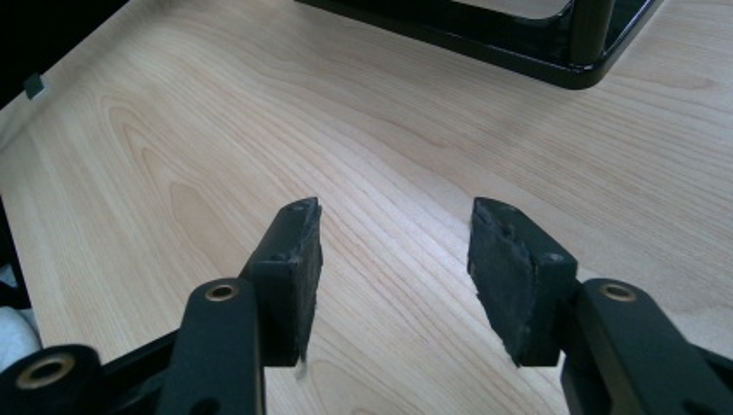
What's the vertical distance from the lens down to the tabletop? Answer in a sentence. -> The camera is at 17.4 cm.
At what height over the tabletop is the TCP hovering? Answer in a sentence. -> The tips are 7.5 cm up.
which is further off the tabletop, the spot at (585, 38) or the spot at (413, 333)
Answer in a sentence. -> It's the spot at (585, 38).
